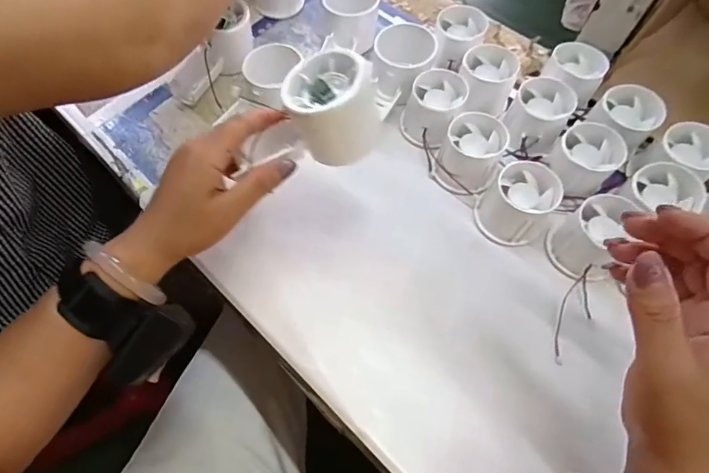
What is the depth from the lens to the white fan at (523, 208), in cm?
39.4
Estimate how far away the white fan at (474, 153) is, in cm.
42.2
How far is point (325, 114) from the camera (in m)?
0.291
